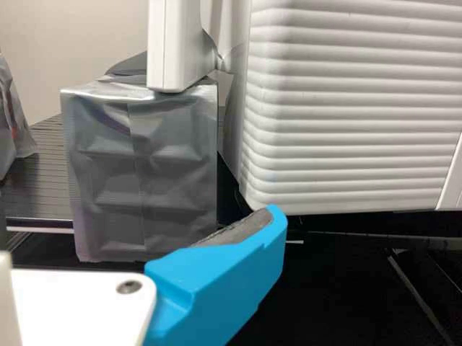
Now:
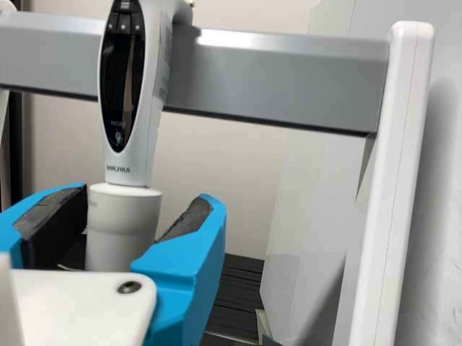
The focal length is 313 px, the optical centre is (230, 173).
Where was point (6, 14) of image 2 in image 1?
out of view
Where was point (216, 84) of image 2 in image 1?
out of view
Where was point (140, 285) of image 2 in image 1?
on the gripper
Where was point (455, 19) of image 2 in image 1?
out of view
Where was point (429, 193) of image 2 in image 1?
out of view
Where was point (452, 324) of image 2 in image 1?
out of view
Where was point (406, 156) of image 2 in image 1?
out of view
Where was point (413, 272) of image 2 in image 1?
out of view
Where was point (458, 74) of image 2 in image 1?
out of view
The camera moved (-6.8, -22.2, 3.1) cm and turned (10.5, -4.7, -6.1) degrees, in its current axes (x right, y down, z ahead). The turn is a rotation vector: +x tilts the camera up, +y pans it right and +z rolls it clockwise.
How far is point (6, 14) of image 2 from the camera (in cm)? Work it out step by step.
In image 1: out of view, so can't triangulate
Depth by eye ≈ 21.1 cm
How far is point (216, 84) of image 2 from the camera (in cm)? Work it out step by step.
In image 1: out of view, so can't triangulate
Depth by eye ≈ 17.9 cm
